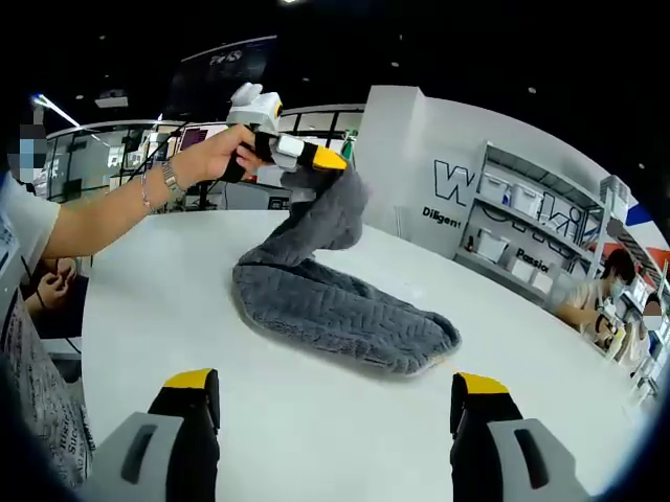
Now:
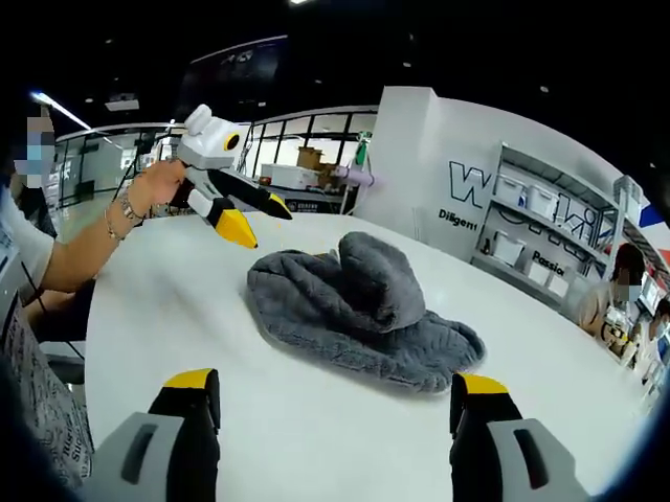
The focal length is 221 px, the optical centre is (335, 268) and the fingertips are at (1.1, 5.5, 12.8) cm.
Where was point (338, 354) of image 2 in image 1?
[317, 337]
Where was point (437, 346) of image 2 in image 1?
[412, 333]
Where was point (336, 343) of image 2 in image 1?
[315, 328]
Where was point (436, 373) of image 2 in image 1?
[408, 356]
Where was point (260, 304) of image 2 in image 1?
[244, 295]
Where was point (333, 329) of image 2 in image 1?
[313, 315]
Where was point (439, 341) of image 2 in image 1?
[414, 328]
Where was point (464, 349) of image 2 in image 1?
[439, 337]
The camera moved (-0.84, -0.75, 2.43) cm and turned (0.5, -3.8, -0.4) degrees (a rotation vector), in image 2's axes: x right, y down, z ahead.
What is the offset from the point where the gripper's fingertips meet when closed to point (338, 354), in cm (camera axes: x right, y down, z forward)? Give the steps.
Same point in image 1: (317, 337)
Lens distortion: too large to triangulate
Depth ~ 22.2 cm
Right of the camera ~ 0.4 cm
Down from the camera ~ 9.1 cm
Offset = (right, down, depth) - fingertips = (0.4, 9.1, 22.2) - (1.1, 5.5, 12.8) = (-0.7, 3.6, 9.4) cm
Would closing now pinch that exact spot? no
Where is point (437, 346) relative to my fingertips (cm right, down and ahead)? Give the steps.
Same point in image 1: (412, 333)
Lens distortion: too large to triangulate
Depth ~ 26.8 cm
Right of the camera ~ 14.0 cm
Down from the camera ~ 10.8 cm
Offset = (right, down, depth) - fingertips = (14.0, 10.8, 26.8) - (1.1, 5.5, 12.8) = (12.9, 5.3, 14.0) cm
Would closing now pinch that exact spot? no
